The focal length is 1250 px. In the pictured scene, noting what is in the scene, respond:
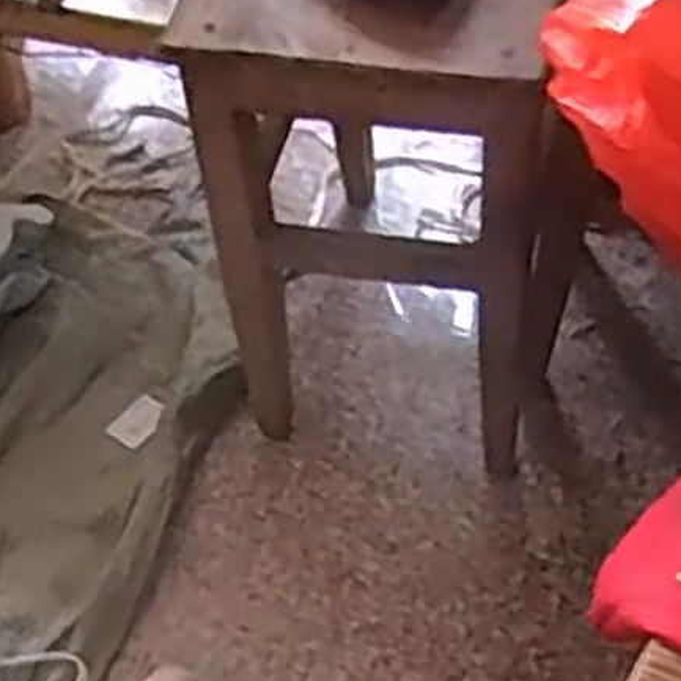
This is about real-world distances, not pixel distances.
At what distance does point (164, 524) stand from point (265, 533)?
0.266ft

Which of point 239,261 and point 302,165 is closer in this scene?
point 239,261

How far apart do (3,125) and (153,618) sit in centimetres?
58.5

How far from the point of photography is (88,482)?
105.2cm

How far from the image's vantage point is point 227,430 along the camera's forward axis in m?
1.059

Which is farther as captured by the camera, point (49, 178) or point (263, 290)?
point (49, 178)

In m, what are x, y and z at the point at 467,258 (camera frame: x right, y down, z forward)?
(0.088, -0.056, 0.857)

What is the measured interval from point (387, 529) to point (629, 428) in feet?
0.781

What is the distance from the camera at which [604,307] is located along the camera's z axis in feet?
3.649

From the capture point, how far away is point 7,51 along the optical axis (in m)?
1.258

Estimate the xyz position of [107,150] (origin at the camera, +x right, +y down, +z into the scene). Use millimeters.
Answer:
(-243, -199, 1305)

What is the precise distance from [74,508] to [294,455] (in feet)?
0.617

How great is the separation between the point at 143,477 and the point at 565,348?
15.00 inches

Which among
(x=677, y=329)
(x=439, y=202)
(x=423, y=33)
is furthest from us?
(x=439, y=202)

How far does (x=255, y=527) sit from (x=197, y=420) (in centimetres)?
10.4

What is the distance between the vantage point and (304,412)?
1.076 meters

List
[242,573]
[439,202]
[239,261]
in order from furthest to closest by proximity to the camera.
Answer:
[439,202]
[242,573]
[239,261]

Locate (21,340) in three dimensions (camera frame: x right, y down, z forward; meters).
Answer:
(-0.289, 0.000, 1.132)

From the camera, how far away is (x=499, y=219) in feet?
2.709

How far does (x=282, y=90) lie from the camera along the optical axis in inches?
29.41

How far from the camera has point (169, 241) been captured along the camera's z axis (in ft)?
3.955

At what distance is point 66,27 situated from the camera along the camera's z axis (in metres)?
1.243

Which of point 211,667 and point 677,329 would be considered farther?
point 677,329
